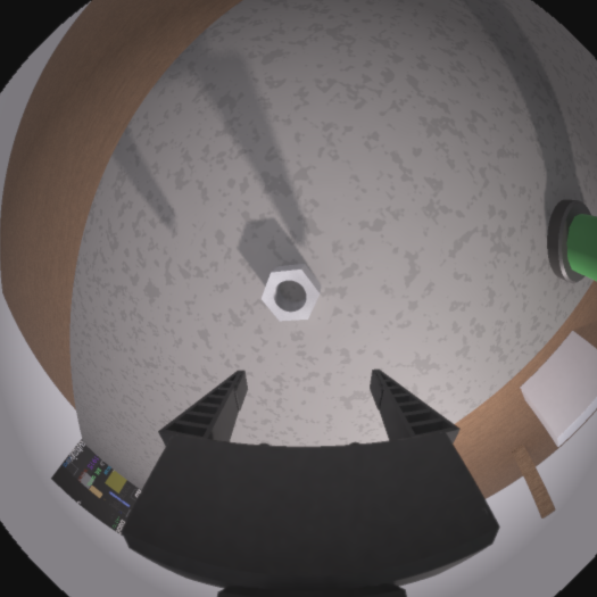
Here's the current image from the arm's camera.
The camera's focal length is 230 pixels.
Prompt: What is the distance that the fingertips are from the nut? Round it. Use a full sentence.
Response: The distance from the fingertips to the nut is 0.06 metres.

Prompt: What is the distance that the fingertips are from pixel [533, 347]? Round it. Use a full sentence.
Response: The distance from the fingertips to pixel [533, 347] is 0.27 metres.

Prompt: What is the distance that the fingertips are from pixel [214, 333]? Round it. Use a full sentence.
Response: The distance from the fingertips to pixel [214, 333] is 0.11 metres.

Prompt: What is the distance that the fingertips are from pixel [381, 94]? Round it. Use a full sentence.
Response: The distance from the fingertips to pixel [381, 94] is 0.22 metres.

